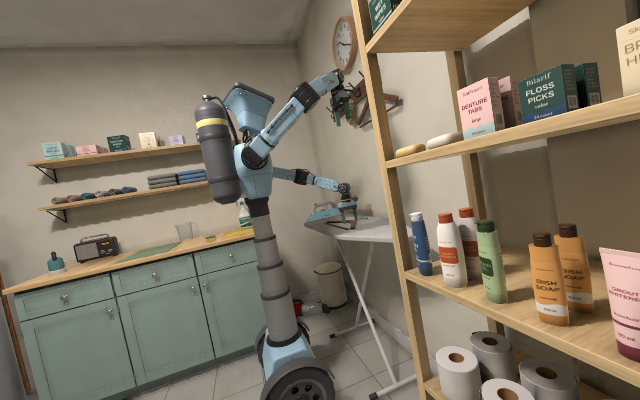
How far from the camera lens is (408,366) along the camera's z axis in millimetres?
1511

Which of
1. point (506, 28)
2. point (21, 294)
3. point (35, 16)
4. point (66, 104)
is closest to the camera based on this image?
point (506, 28)

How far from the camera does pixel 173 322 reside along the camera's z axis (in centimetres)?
171.5

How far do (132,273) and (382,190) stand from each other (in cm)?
167.7

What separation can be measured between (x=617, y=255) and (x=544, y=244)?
8.3 centimetres

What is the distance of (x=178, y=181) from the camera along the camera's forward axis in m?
2.13

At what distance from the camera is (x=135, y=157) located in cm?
211.6

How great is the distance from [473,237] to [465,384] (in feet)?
1.36

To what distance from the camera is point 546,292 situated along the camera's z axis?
0.43 m

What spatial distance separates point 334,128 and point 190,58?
1448 millimetres

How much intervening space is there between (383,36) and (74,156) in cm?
243.7

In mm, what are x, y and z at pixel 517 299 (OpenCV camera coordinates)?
(407, 205, 526)

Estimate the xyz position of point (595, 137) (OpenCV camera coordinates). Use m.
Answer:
(0.632, -0.143, 0.587)

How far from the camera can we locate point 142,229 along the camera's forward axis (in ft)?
7.08

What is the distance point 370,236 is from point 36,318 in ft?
6.55

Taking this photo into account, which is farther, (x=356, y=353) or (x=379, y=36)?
(x=356, y=353)

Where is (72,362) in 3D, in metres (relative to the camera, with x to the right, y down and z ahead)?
(-1.504, 0.988, 1.553)

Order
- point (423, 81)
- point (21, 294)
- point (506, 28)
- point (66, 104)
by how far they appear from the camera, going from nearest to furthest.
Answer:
point (506, 28)
point (423, 81)
point (21, 294)
point (66, 104)

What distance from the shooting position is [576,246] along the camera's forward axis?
0.44 metres

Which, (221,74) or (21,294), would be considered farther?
(221,74)

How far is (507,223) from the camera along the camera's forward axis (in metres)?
0.87

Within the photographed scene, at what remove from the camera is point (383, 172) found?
30.84 inches

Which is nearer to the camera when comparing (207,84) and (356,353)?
(356,353)
